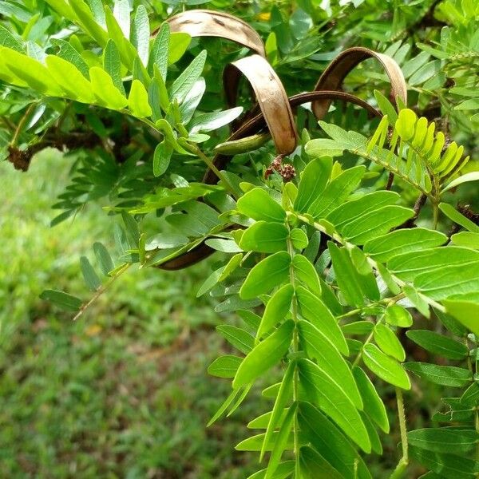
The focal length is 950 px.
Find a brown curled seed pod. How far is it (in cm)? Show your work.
Position in the image: (250, 131)
Opposite edges: (157, 267), (326, 91)
Span in the image = √((326 - 157)² + (267 - 91)²) = 244 px
True span ≈ 10.8 cm
Distance from the camera = focal length · true span / span in the image = 950 · 10.8 / 244 = 42.0 cm
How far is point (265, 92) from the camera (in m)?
0.385
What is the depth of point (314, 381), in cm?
33.7
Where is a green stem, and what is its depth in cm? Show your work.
Position in the image: (295, 350)
Opposite edges: (286, 223), (298, 475)
Span in the image = √((298 - 286)² + (475 - 223)²) = 252 px
True span ≈ 9.4 cm
Distance from the camera = focal length · true span / span in the image = 950 · 9.4 / 252 = 35.4 cm
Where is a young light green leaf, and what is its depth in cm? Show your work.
Position in the image: (279, 405)
Opposite edges: (260, 460), (294, 362)
Span in the image = √((294 - 260)² + (460 - 362)²) = 104 px
True span ≈ 3.7 cm
Distance from the camera = focal length · true span / span in the image = 950 · 3.7 / 104 = 33.8 cm
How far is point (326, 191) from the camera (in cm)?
35.7
